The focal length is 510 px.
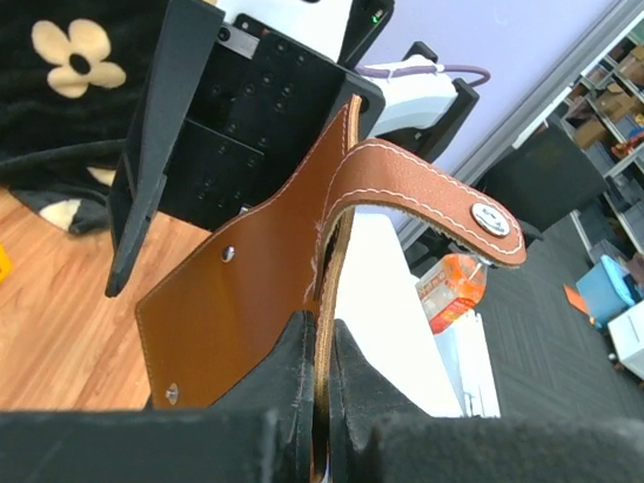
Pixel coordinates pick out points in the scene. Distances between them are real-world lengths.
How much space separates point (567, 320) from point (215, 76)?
380.6cm

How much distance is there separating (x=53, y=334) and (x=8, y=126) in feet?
0.891

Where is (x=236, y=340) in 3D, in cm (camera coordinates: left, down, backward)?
(3.0, 3.5, -17.8)

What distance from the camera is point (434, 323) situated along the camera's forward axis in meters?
0.952

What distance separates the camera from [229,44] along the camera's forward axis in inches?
8.81

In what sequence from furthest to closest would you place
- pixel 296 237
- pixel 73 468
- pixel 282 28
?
pixel 282 28, pixel 296 237, pixel 73 468

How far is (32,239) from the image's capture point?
2.103ft

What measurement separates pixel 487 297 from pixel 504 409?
821 mm

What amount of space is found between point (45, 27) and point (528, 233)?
220.5cm

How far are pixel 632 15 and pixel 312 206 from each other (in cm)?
73.7

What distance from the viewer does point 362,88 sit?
0.739 feet

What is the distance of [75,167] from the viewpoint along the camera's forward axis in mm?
682

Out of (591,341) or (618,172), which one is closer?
(591,341)

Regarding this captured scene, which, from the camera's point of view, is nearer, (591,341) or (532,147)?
(532,147)

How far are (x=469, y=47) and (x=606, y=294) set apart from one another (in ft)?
12.146

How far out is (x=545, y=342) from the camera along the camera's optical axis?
314.0 centimetres

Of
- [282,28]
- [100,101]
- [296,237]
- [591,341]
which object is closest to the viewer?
[296,237]

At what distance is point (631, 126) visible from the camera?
16.838 feet

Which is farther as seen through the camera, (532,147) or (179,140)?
(532,147)

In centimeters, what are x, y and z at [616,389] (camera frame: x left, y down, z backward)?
(-192.8, 97.0, -325.6)

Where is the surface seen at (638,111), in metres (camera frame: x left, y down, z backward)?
(-3.250, -1.336, -5.175)

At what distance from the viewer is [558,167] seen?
100.75 inches

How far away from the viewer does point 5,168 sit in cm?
64.4
